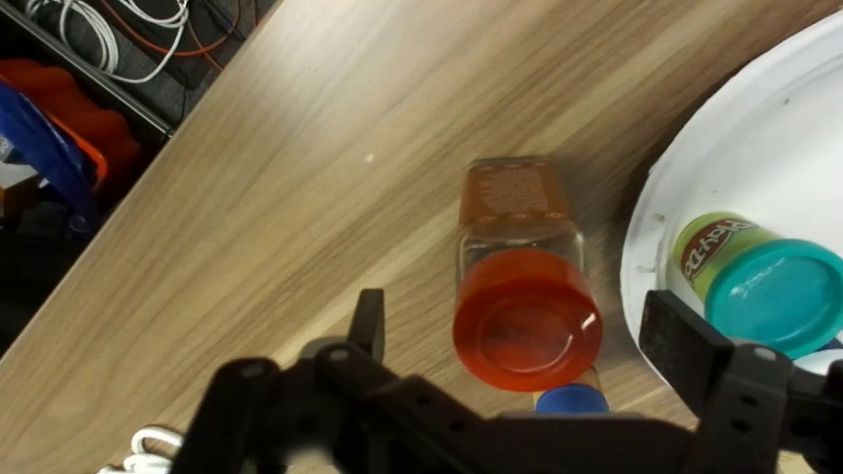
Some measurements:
To be placed on the bright orange lid, does the white plate at (751,162) have to go down or up in the frame? down
Is the bright orange lid narrow enough to be grasped by fingers that can open only to 3.5 inches? yes
which way does the bright orange lid need to move to get to the white plate at (751,162)? left or right? right
would the white plate at (751,162) travel farther from the camera or closer to it on its way to the bright orange lid? closer
